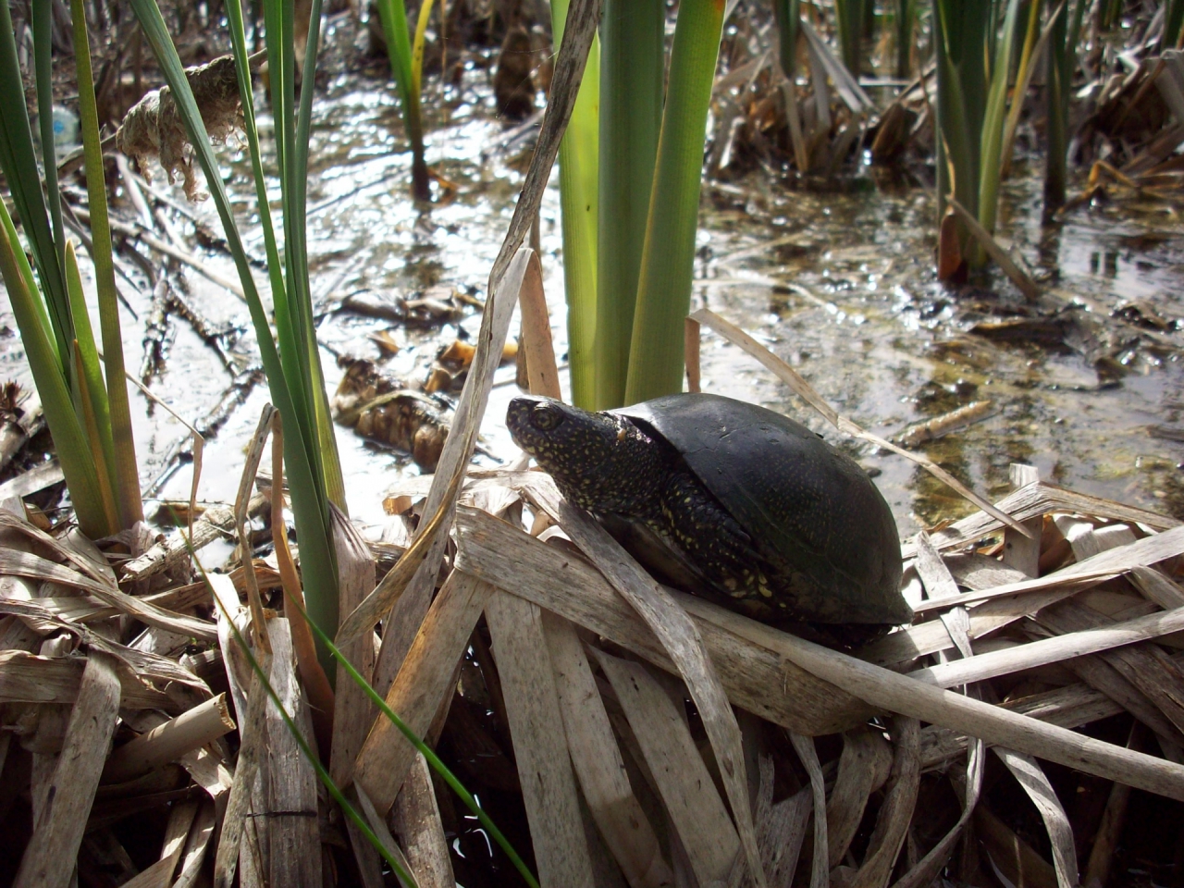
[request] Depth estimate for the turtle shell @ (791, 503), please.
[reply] 0.429m
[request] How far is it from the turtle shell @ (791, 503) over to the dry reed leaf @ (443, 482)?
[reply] 0.147m
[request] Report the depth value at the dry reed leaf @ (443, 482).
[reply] 0.366m
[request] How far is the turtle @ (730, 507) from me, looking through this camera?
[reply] 0.423m
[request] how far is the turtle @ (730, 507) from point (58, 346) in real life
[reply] 0.273m
